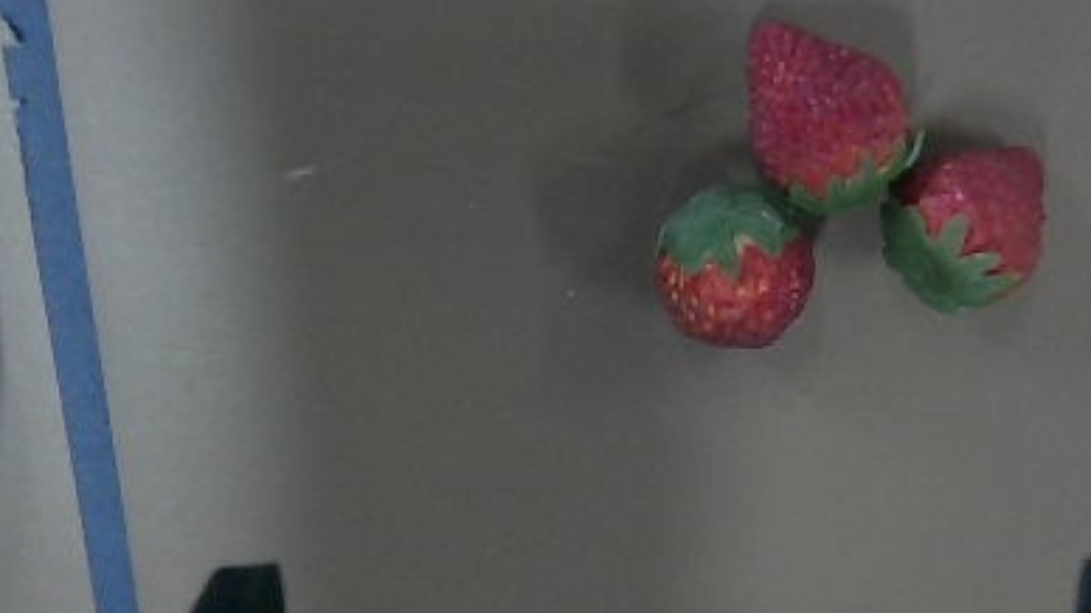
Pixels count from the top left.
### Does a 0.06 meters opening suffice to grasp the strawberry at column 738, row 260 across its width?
yes

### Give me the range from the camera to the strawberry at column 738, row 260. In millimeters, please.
253

